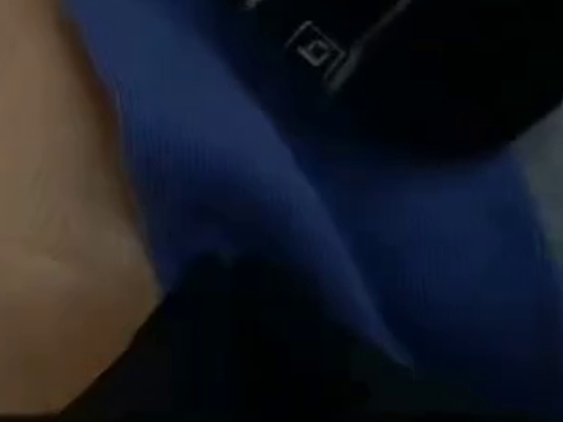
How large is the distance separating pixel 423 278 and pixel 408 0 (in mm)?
47

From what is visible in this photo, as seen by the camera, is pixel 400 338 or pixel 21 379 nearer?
pixel 21 379

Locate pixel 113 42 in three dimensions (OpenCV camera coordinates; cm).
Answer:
(-2.8, -2.8, 9.8)

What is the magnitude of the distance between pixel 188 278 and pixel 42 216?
25 mm

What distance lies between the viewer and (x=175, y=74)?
0.100m

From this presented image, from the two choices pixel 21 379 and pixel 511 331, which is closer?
pixel 21 379

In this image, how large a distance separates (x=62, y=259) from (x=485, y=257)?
2.74 inches

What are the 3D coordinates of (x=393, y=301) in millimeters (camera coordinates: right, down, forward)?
(18, 15, 108)

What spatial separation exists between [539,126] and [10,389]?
0.332ft

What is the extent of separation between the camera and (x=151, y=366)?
66 millimetres

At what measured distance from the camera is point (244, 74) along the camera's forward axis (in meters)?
0.107

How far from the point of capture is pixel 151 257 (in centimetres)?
9.7

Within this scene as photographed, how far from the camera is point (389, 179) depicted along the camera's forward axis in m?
0.109

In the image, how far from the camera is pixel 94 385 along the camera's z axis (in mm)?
62

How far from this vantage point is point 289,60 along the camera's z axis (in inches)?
4.14

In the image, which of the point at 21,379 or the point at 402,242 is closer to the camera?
the point at 21,379

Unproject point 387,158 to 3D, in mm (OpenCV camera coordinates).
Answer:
(18, -9, 109)

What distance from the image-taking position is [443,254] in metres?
0.109

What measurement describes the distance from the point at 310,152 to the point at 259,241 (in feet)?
0.062

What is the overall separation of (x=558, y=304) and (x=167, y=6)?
0.082m

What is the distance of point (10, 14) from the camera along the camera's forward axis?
0.094 m
